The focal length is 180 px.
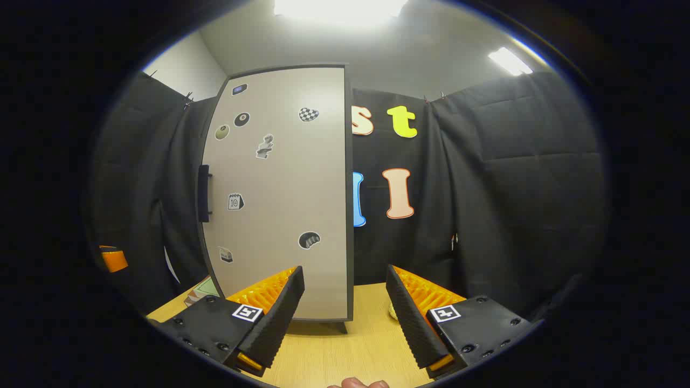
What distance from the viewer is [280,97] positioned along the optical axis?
33.2 cm

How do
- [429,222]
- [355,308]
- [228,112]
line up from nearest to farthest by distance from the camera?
[228,112], [355,308], [429,222]

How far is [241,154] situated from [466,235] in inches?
37.24

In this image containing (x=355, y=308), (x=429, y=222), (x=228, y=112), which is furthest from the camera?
(x=429, y=222)

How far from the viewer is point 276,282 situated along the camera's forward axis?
107 millimetres

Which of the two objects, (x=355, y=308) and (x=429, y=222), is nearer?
(x=355, y=308)

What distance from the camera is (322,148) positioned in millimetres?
348

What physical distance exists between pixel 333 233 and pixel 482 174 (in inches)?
29.30

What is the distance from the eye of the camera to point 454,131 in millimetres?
779

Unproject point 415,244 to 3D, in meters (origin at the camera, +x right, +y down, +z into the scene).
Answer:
(0.418, 0.316, 0.945)

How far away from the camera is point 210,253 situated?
0.32m

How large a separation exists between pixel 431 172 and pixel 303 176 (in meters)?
0.81

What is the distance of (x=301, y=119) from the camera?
340 mm

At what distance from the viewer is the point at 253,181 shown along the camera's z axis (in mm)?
334

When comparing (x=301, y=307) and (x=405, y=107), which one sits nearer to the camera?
(x=301, y=307)

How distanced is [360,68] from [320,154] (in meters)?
1.16

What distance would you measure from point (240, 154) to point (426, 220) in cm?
94.5

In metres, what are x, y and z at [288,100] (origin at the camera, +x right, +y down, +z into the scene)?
(-0.139, -0.266, 0.335)

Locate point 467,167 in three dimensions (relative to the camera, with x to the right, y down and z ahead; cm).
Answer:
(60.9, -17.5, 69.4)

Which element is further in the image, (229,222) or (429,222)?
(429,222)

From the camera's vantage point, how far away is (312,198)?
1.150 feet

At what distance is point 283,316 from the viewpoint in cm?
7.9

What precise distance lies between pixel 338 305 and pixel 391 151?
87.9 centimetres
